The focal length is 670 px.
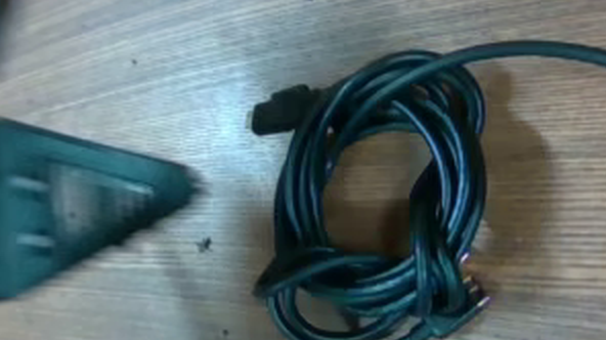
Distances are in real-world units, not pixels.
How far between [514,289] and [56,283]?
0.29 m

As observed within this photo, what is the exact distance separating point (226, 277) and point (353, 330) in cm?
8.3

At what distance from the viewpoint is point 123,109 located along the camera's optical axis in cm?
40.2

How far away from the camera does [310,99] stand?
0.31m

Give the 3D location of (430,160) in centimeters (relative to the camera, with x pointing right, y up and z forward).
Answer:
(5.4, 0.4, 28.6)

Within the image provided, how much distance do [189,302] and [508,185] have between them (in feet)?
0.59

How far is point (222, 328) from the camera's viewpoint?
339 mm

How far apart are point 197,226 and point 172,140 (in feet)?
0.17

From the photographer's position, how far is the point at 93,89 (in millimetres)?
421

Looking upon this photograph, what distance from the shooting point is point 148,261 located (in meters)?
0.38

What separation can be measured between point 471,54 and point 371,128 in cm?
5.1

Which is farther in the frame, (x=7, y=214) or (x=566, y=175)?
(x=566, y=175)

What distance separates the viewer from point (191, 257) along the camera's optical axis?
1.172 ft

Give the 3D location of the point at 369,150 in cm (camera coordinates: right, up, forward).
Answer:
(3.0, 0.8, 30.4)

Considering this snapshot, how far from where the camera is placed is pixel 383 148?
0.30m

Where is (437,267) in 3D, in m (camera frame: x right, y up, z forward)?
(0.050, -0.037, 0.249)

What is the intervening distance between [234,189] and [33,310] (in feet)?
0.61

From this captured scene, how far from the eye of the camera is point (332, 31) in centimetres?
32.3

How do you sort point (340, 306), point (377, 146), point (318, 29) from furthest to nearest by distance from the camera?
point (318, 29)
point (377, 146)
point (340, 306)

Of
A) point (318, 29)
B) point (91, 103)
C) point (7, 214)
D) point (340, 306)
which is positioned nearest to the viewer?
point (7, 214)

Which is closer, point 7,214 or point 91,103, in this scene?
point 7,214

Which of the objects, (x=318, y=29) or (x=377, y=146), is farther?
(x=318, y=29)

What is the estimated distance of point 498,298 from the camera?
10.41 inches
